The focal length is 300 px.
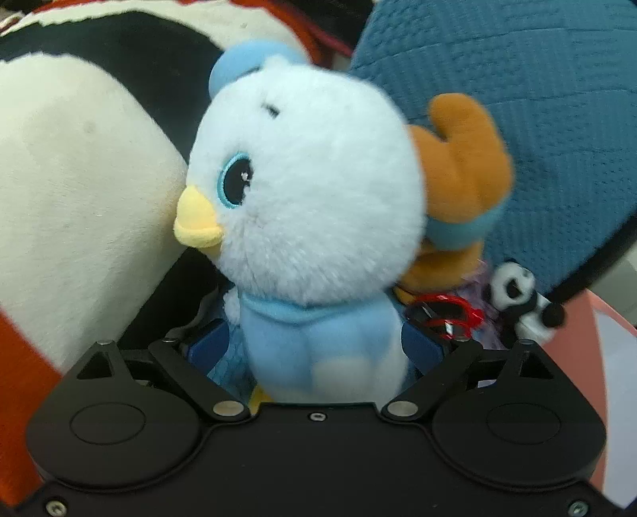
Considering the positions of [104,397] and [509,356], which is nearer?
[104,397]

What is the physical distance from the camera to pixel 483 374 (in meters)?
0.081

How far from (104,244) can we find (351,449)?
0.124 m

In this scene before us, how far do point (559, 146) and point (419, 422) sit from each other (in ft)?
0.799

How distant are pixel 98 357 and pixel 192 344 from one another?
37 millimetres

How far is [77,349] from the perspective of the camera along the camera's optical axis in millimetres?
98

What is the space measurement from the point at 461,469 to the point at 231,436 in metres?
0.046

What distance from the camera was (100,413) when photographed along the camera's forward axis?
0.047 m

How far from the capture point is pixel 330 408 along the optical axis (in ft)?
0.206

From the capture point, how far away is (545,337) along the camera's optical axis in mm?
241

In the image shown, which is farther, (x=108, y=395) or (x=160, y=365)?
(x=160, y=365)

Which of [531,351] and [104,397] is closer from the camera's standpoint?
[104,397]

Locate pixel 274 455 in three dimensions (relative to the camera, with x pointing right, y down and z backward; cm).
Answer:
(-0.8, 3.8, -4.7)

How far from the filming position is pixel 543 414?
47 mm

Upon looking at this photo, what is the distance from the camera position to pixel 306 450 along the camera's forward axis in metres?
0.049

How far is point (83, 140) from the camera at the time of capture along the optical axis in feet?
0.301

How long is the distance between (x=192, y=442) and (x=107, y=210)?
10.5 centimetres

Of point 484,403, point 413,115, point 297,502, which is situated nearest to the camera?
point 297,502

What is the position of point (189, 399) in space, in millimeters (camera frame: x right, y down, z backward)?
(-32, 37, -64)

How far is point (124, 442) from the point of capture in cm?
4.1

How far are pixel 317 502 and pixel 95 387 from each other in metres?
0.061

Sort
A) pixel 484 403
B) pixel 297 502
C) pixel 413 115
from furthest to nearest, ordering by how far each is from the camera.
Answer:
pixel 413 115 > pixel 484 403 > pixel 297 502

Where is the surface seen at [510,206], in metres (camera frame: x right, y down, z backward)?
(0.176, -0.043, -0.231)
